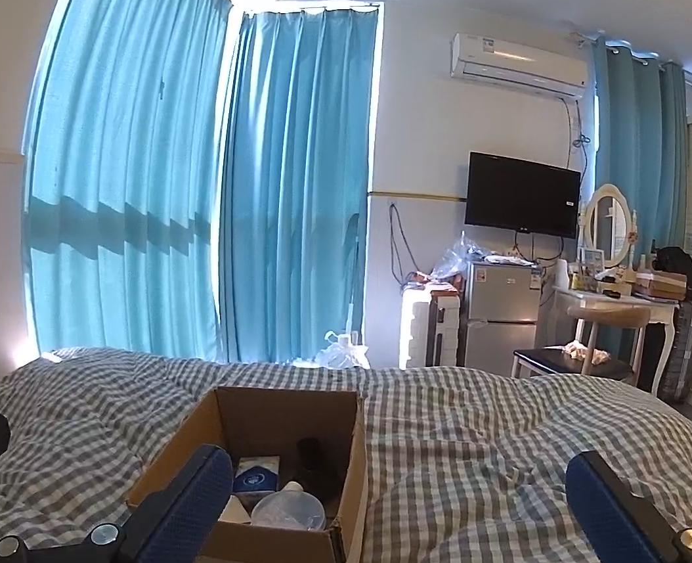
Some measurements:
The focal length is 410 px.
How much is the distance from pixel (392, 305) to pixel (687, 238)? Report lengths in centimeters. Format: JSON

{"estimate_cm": 220.9}

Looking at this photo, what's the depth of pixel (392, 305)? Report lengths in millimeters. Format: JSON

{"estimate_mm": 2450}

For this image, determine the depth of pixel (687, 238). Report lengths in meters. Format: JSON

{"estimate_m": 2.125}

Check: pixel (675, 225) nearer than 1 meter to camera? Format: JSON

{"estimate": false}

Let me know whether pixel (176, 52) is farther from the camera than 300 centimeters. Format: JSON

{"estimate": false}

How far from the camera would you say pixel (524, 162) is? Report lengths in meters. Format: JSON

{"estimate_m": 2.200}

